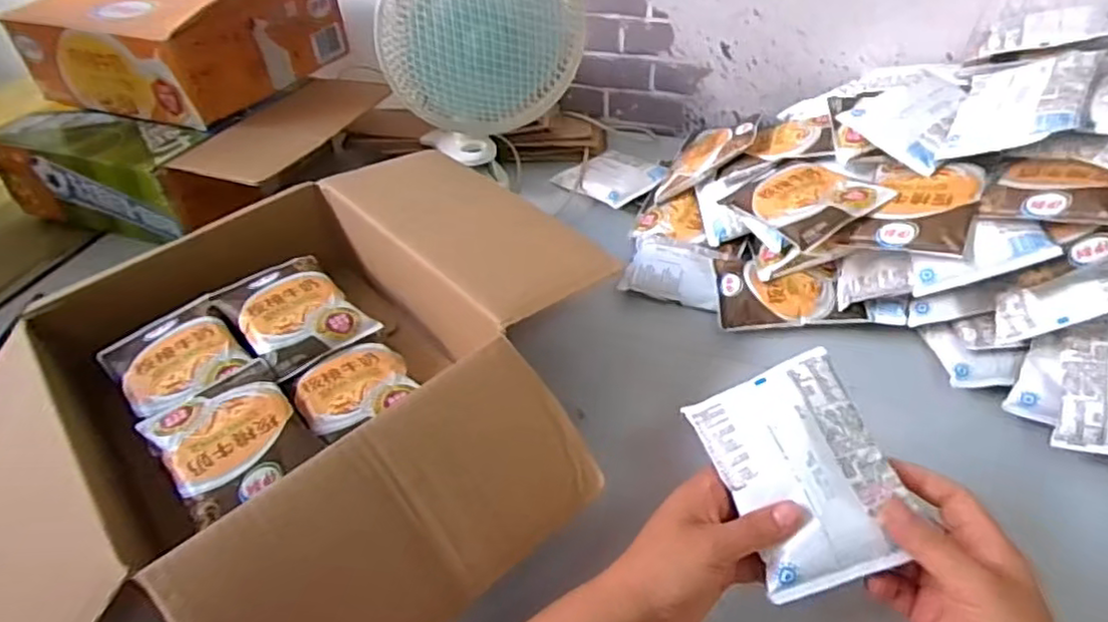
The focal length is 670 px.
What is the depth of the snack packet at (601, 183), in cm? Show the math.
Edges: (550, 180), (667, 168)
Physical size ≈ 14.6 cm
Apparent size = √((667 - 550)² + (180 - 168)²) = 118 px
Depth = focal length × physical size / apparent size = 670 × 14.6 / 118 = 82.9 cm
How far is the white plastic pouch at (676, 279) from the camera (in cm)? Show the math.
Edges: (623, 273), (719, 295)
Physical size ≈ 10.1 cm
Apparent size = √((719 - 623)² + (295 - 273)²) = 98 px
Depth = focal length × physical size / apparent size = 670 × 10.1 / 98 = 69.1 cm
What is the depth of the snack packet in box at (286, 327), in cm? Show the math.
Edges: (209, 296), (383, 328)
Physical size ≈ 16.1 cm
Apparent size = √((383 - 209)² + (328 - 296)²) = 177 px
Depth = focal length × physical size / apparent size = 670 × 16.1 / 177 = 60.9 cm
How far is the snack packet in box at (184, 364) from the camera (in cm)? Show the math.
Edges: (121, 389), (230, 328)
Physical size ≈ 10.7 cm
Apparent size = √((230 - 121)² + (389 - 328)²) = 125 px
Depth = focal length × physical size / apparent size = 670 × 10.7 / 125 = 57.4 cm
